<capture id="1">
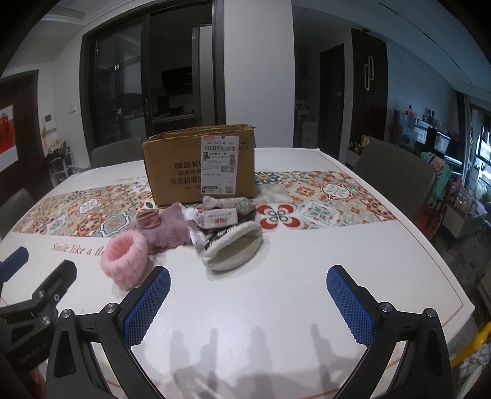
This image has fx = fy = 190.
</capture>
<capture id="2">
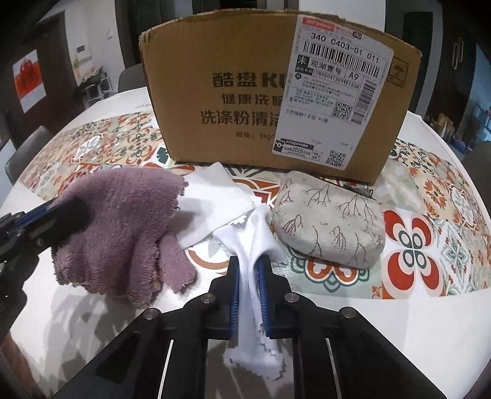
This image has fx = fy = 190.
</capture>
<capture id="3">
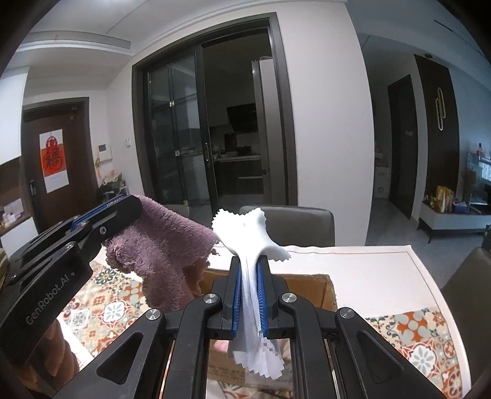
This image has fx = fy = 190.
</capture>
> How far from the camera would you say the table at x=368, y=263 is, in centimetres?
46.2 centimeters
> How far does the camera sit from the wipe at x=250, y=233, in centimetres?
13.8 centimeters
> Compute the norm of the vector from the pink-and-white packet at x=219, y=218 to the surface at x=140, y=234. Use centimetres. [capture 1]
12.2 centimeters
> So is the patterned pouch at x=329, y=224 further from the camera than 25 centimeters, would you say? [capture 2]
nope
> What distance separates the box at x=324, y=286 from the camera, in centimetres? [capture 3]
26.3 centimeters
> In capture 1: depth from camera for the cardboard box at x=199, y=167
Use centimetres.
36.6 centimeters
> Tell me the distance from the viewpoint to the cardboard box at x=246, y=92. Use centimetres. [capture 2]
12.5 centimeters
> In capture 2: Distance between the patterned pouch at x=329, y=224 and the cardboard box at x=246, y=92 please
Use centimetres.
11.5 centimeters
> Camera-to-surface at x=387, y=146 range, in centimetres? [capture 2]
13.0 centimeters
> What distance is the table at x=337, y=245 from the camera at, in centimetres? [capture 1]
28.8 centimeters
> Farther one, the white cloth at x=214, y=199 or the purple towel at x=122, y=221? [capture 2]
the white cloth
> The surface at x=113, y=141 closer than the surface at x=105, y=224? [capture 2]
nope
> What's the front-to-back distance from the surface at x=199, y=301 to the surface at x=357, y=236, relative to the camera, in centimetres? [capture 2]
3.7 centimeters
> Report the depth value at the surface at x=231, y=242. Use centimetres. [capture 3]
13.2 centimeters
